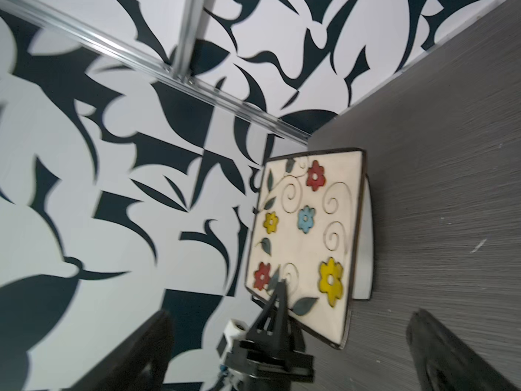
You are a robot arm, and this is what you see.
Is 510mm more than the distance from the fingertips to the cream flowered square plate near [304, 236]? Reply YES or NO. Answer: YES.
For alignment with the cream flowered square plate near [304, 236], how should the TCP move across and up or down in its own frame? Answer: Right 20mm, down 133mm.
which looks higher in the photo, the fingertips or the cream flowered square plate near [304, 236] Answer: The cream flowered square plate near [304, 236].
